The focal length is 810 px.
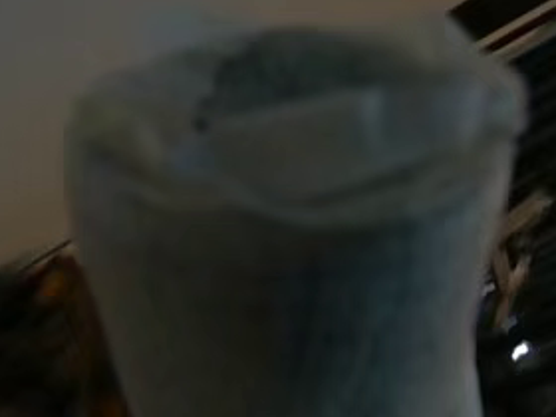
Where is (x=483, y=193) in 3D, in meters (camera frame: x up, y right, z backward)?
(0.001, 0.014, -0.058)

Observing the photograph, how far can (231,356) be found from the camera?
0.179 ft

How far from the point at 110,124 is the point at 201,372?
19 mm

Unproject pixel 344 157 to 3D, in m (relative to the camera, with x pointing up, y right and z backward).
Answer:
(0.003, 0.004, -0.055)

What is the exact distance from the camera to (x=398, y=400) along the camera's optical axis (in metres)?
0.06

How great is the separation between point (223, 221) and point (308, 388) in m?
0.01

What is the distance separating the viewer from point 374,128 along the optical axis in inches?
2.21

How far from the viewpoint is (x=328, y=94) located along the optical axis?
0.06 meters

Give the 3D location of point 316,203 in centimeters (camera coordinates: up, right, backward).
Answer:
(0.0, 0.2, -5.3)

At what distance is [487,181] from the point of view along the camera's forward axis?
5.8 cm

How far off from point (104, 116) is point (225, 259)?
14mm

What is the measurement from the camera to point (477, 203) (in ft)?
0.19

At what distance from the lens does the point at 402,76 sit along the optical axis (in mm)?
59

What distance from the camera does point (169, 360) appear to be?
0.06 meters

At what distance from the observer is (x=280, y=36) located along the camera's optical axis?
0.06 m
